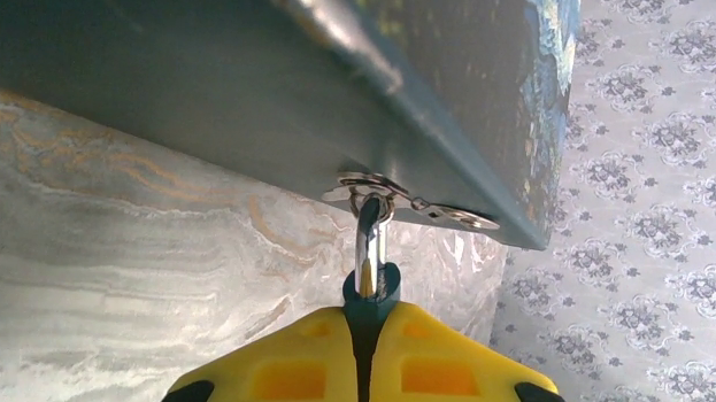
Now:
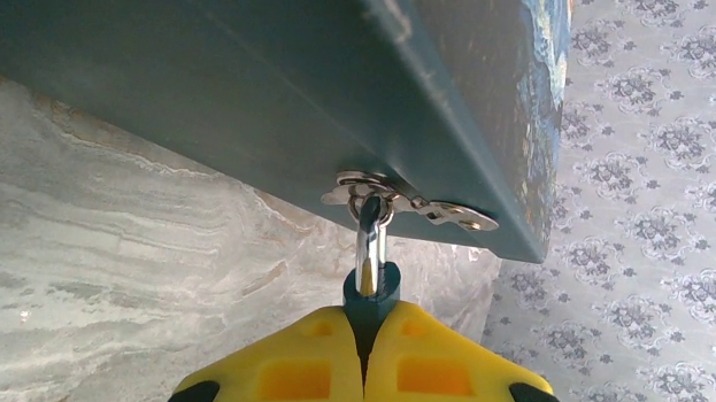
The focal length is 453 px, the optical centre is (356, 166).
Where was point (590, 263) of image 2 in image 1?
[592, 265]
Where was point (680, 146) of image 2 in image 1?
[676, 142]
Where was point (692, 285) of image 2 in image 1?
[697, 282]
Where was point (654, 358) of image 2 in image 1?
[664, 359]
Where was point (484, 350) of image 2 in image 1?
on the gripper
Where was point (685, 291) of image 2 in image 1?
[690, 288]
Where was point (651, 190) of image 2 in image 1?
[649, 187]
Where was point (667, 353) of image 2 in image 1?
[676, 352]
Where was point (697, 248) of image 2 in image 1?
[699, 244]
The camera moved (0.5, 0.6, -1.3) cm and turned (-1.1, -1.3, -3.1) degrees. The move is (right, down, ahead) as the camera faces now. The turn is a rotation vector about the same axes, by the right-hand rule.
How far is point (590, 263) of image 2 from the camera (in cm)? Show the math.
In image 1: (592, 265)
Lens distortion: small
Without the rotation = (592, 265) rotated by (1.1, 1.3, 3.1) degrees = (599, 270)
Parallax in x = 599 - 590 = 9 px, too small to triangulate
Depth ≈ 59.6 cm
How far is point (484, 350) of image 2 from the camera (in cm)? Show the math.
In image 1: it moves with the camera, so can't triangulate
Depth ≈ 7.2 cm
